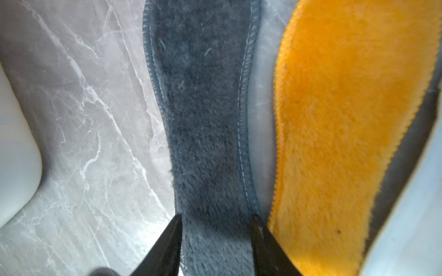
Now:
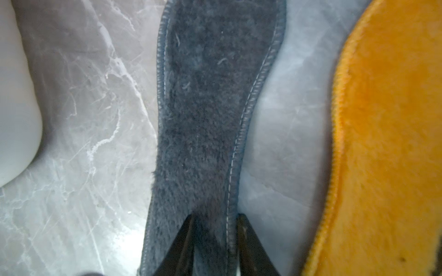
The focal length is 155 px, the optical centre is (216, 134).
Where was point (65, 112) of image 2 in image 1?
[56, 140]
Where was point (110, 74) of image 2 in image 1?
[85, 101]
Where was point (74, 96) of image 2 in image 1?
[61, 126]
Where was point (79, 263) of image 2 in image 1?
[90, 261]
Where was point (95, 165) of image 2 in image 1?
[88, 181]
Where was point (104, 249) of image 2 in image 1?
[107, 248]
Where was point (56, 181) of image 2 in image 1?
[61, 198]
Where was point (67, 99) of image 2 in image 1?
[56, 129]
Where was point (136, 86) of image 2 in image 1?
[108, 109]
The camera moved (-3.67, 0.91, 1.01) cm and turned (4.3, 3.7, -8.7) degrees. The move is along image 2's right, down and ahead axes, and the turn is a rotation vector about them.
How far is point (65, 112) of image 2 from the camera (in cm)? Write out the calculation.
Match in image 1: (56, 140)
Lens distortion: small
Corrected for the turn = (56, 140) rotated by (-4.3, -3.7, 8.7) degrees = (34, 126)
Disparity in x = 34 - 65 = -31 px
Pixels from centre = 34 - 216 = -182 px
Depth = (focal length · move right - pixels from centre · move ahead) / disparity = (155 · (-3.67) - (-182) · 1.01) / (-31) = (-568.85 - (-183.82)) / (-31) = -385.03 / (-31) = 12.4 cm
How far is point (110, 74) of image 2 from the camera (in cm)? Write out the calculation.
Match in image 1: (85, 101)
Lens distortion: small
Corrected for the turn = (85, 101) rotated by (-4.3, -3.7, 8.7) degrees = (76, 91)
Disparity in x = 76 - 110 = -34 px
Pixels from centre = 76 - 216 = -140 px
Depth = (focal length · move right - pixels from centre · move ahead) / disparity = (155 · (-3.67) - (-140) · 1.01) / (-34) = (-568.85 - (-141.4)) / (-34) = -427.45 / (-34) = 12.6 cm
